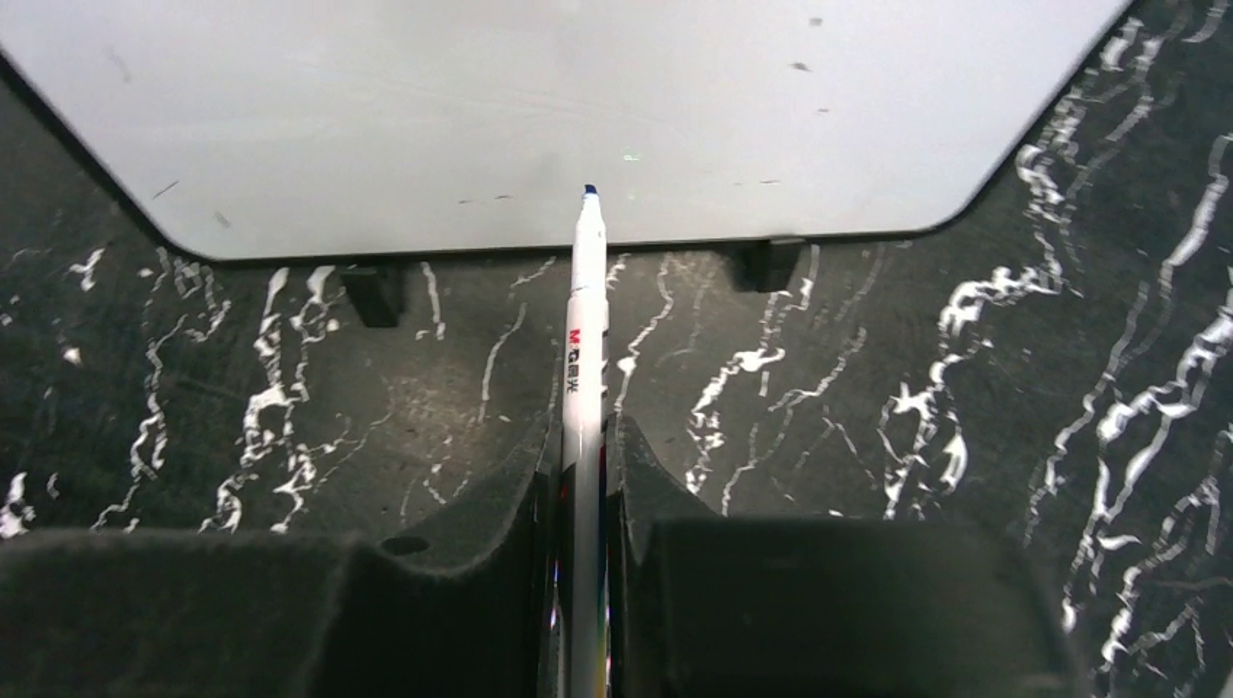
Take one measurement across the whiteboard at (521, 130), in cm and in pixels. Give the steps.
Actual size ≈ 28.5 cm
Edges: (71, 130), (1024, 130)
Apparent size = 1024 - 71 = 953 px
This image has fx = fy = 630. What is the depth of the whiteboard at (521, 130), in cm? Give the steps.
Depth = focal length * actual size / apparent size = 630 * 28.5 / 953 = 18.8 cm
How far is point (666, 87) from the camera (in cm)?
17.7
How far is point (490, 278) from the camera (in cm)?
26.2
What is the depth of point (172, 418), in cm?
25.1
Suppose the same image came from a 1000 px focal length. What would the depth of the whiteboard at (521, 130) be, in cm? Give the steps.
Depth = focal length * actual size / apparent size = 1000 * 28.5 / 953 = 29.9 cm
